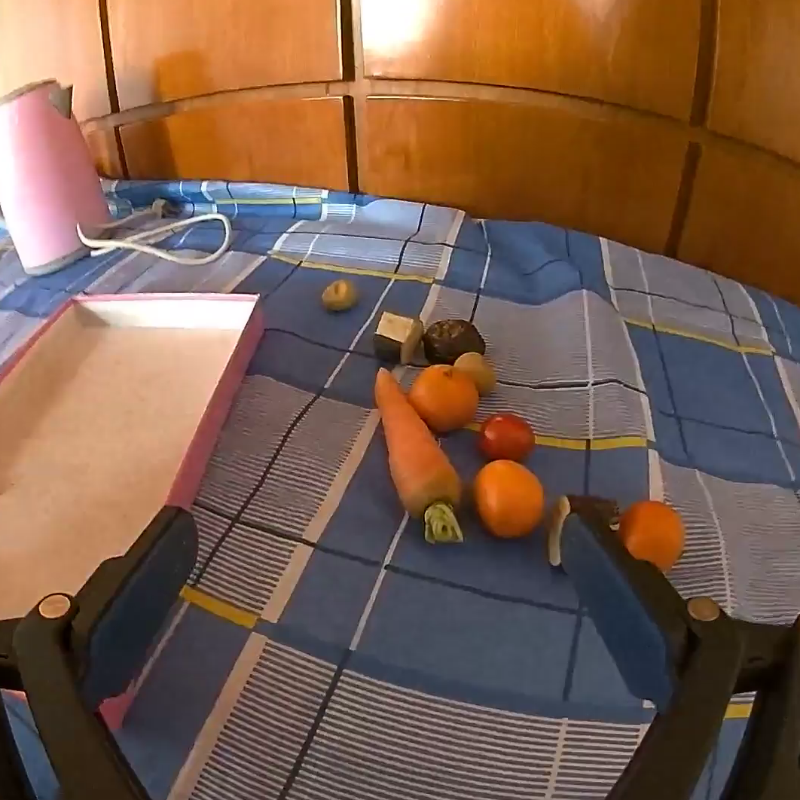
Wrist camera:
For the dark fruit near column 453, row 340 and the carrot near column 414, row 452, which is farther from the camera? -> The dark fruit
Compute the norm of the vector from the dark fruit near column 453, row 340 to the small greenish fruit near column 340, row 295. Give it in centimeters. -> 9.9 centimeters
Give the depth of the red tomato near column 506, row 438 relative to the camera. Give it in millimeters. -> 238 millimeters
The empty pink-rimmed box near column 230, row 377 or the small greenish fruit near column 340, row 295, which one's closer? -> The empty pink-rimmed box
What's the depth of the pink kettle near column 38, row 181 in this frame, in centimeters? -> 39.5 centimeters
